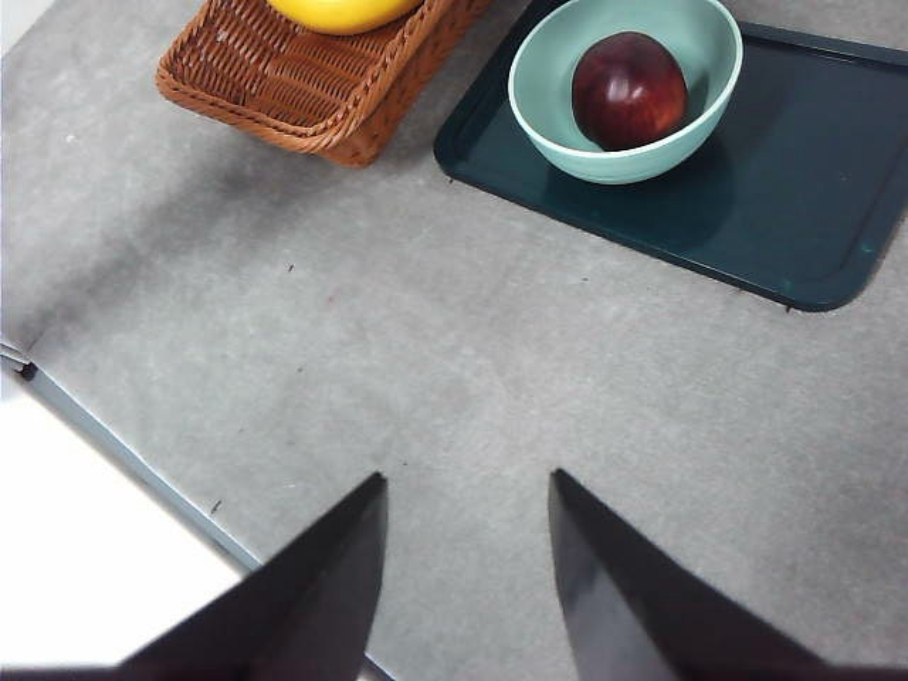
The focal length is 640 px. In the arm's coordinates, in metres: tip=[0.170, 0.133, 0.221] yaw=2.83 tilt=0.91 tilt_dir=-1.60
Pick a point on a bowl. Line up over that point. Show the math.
Bowl: pixel (695, 29)
Where the gripper would land: (614, 603)
Error right in the picture ≈ 0.082 m
Error up in the picture ≈ 0.287 m
Picture right, in the arm's axes = (cos(yaw), sin(yaw)) = (cos(2.83), sin(2.83)) = (-0.952, 0.307)
Picture up, in the arm's axes = (-sin(yaw), cos(yaw)) = (-0.307, -0.952)
Move = error right × picture right + error up × picture up = 0.082 × (-0.952, 0.307) + 0.287 × (-0.307, -0.952) = (-0.166, -0.248) m
New position = tip + move = (0.170, 0.133) + (-0.166, -0.248) = (0.004, -0.115) m
Distance to move = √((-0.166)² + (-0.248)²) = 0.298 m
Lined up already (within 0.02 m)? 0.298 ≥ 0.02, so no
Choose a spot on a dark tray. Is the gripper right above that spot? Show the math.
Dark tray: pixel (783, 212)
Where the gripper would land: (614, 603)
Error right in the picture ≈ 0.109 m
Error up in the picture ≈ 0.187 m
Picture right, in the arm's axes = (cos(yaw), sin(yaw)) = (cos(2.83), sin(2.83)) = (-0.952, 0.307)
Picture up, in the arm's axes = (-sin(yaw), cos(yaw)) = (-0.307, -0.952)
Move = error right × picture right + error up × picture up = 0.109 × (-0.952, 0.307) + 0.187 × (-0.307, -0.952) = (-0.161, -0.145) m
New position = tip + move = (0.170, 0.133) + (-0.161, -0.145) = (0.009, -0.012) m
Distance to move = √((-0.161)² + (-0.145)²) = 0.217 m
Lined up (within 0.02 m)? 0.217 ≥ 0.02, so no
